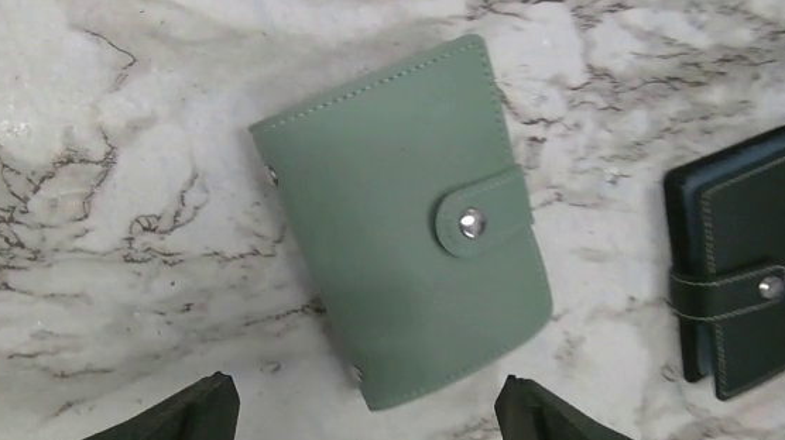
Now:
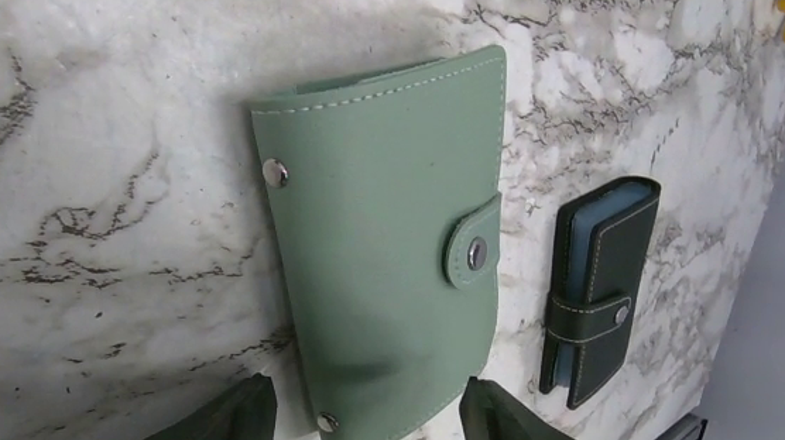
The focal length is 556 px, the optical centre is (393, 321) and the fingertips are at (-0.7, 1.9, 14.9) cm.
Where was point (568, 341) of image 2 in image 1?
[696, 320]
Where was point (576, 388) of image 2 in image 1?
[722, 375]
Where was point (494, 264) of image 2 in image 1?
[522, 233]
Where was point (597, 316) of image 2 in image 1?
[729, 289]
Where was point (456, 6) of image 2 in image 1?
[457, 8]
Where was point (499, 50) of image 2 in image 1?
[472, 37]
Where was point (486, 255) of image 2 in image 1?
[487, 223]
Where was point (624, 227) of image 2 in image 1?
[749, 184]
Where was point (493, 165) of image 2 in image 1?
[498, 140]
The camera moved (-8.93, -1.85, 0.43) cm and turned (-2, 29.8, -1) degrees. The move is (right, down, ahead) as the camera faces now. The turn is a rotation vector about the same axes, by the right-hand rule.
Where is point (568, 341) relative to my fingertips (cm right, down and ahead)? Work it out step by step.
Match in image 1: (696, 320)
Lens distortion: small
Without the rotation = (696, 320) rotated by (2, -29.8, 1) degrees = (381, 304)
Parallax in x = 381 - 568 = -187 px
Pixels from centre = 381 - 393 = -12 px
Depth = (focal length * move right - pixels from centre * move ahead) / parallax = (556 * (-8.93) - (-12) * 0.43) / (-187) = (-4965.08 - (-5.16)) / (-187) = -4959.92 / (-187) = 26.5 cm
Right of the camera = (x - centre x) * depth / focal length = (568 - 393) * 26.5 / 556 = 8.3 cm
Down from the camera = (y - centre y) * depth / focal length = (341 - 321) * 26.5 / 556 = 1.0 cm
Offset = (right, down, depth) - fingertips = (8.3, 1.0, 26.5) - (-0.7, 1.9, 14.9) = (9.0, -0.9, 11.6) cm
Between the fingers? no
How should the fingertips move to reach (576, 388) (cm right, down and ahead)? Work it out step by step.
Match in image 1: (722, 375)
Lens distortion: small
Without the rotation = (722, 375) rotated by (2, -29.8, 1) degrees = (400, 352)
Parallax in x = 400 - 576 = -176 px
Pixels from centre = 400 - 393 = 7 px
Depth = (focal length * move right - pixels from centre * move ahead) / parallax = (556 * (-8.93) - 7 * 0.43) / (-176) = (-4965.08 - 3.01) / (-176) = -4968.09 / (-176) = 28.2 cm
Right of the camera = (x - centre x) * depth / focal length = (576 - 393) * 28.2 / 556 = 9.3 cm
Down from the camera = (y - centre y) * depth / focal length = (388 - 321) * 28.2 / 556 = 3.4 cm
Offset = (right, down, depth) - fingertips = (9.3, 3.4, 28.2) - (-0.7, 1.9, 14.9) = (10.0, 1.5, 13.3) cm
Between the fingers? no
